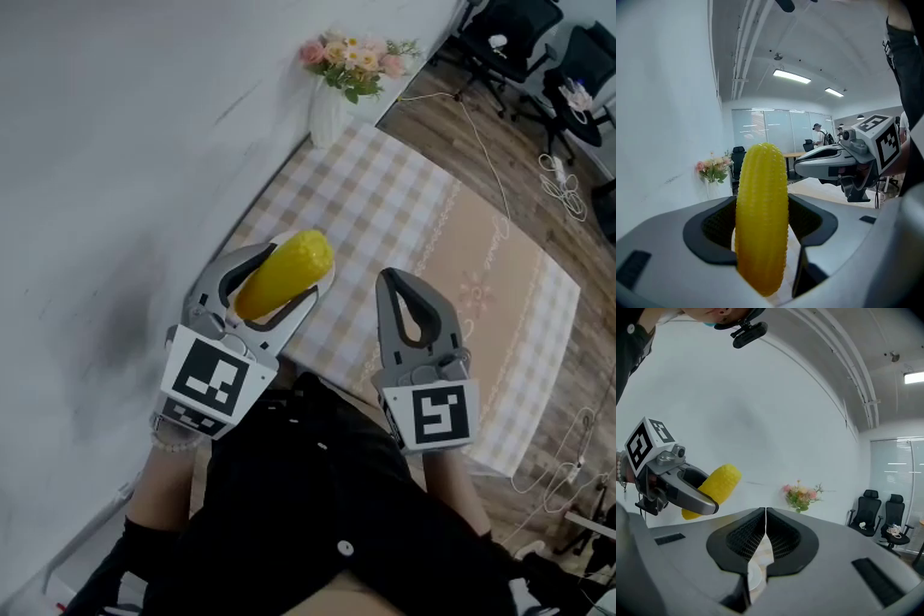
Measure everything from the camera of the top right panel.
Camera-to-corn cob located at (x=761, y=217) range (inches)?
about 3.1 inches
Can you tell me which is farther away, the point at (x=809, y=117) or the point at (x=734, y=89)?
the point at (x=809, y=117)
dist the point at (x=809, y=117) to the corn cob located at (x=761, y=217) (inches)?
about 167.3 inches
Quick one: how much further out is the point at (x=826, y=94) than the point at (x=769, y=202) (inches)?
about 139.2 inches
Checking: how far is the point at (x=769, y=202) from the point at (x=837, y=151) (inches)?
about 6.1 inches
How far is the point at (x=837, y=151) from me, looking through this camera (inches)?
about 6.1 inches
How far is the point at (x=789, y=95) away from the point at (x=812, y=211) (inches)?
about 155.4 inches
